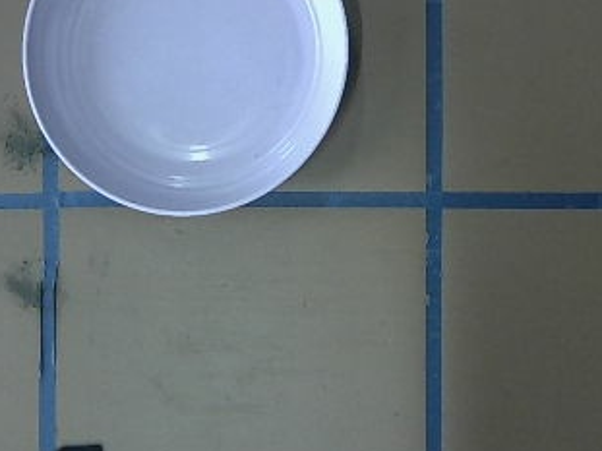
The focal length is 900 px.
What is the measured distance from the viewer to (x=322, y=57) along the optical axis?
52.6 cm

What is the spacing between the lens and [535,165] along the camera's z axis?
53.0 cm

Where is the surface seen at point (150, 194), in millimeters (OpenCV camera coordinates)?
(-90, -19, 536)

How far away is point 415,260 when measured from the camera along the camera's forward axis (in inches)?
21.34

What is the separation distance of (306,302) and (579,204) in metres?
0.173

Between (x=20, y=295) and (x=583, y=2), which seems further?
(x=20, y=295)

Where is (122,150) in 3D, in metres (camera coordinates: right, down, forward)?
(-0.109, -0.046, 0.547)

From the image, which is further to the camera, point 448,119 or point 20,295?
point 20,295

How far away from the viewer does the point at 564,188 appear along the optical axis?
1.738ft

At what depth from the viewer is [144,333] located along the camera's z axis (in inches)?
22.13

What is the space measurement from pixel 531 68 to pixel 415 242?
0.411 ft

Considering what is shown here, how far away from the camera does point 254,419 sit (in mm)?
559

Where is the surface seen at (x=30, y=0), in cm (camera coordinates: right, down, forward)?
(-17.1, -14.1, 55.5)

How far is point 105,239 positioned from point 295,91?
0.149 metres

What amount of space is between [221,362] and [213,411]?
1.17 inches

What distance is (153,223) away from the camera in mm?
557

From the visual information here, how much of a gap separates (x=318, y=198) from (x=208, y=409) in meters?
0.146

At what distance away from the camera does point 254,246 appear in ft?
1.809

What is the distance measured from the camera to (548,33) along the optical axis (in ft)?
1.718

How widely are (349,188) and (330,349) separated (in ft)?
0.320
